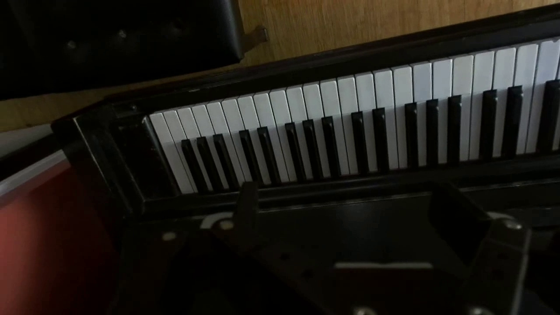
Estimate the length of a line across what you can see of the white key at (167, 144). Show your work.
Physical span: about 14.3 cm
Opposite edges: (154, 113), (189, 193)
Span in the image = sqrt((189 - 154)^2 + (193 - 113)^2) = 87 px
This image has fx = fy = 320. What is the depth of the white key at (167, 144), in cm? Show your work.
Depth = focal length * physical span / span in the image = 320 * 14.3 / 87 = 52.6 cm
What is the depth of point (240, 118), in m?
0.466
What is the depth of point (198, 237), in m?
0.117
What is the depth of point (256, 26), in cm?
110.3
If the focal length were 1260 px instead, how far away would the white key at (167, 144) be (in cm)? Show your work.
Depth = focal length * physical span / span in the image = 1260 * 14.3 / 87 = 207.1 cm
